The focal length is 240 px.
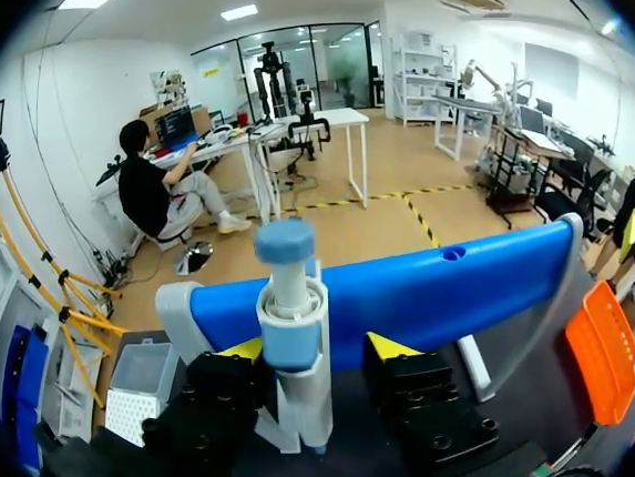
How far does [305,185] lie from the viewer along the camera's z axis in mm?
2319

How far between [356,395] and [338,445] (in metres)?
0.079

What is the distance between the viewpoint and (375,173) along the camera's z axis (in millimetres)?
2338

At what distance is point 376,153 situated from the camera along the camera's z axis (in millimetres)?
2750

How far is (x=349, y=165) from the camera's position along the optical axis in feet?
6.944

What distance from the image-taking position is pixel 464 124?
3728 mm

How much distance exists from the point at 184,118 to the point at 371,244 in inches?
67.68

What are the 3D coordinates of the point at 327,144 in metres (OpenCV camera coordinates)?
(0.143, -1.340, 3.179)

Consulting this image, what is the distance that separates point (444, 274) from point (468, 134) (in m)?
4.535

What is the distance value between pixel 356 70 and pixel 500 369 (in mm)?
5832

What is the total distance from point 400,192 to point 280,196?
3.685 feet

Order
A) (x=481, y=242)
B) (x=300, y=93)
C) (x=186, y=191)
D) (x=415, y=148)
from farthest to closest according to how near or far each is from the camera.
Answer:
(x=415, y=148) > (x=186, y=191) > (x=300, y=93) > (x=481, y=242)

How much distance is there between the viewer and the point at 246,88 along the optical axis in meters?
4.324

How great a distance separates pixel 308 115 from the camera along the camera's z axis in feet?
4.488

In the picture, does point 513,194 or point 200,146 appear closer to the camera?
point 200,146

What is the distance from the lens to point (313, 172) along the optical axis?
253.9cm

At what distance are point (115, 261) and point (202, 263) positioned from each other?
116.9cm

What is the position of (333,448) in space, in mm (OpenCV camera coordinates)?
(21, 274, 216)

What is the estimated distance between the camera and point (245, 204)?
219.6cm

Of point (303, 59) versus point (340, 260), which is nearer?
point (340, 260)

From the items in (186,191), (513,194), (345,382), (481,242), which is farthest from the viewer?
(513,194)

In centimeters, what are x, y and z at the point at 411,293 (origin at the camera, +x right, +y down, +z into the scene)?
(4.5, 2.6, 10.3)

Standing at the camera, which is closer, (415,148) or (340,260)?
(340,260)
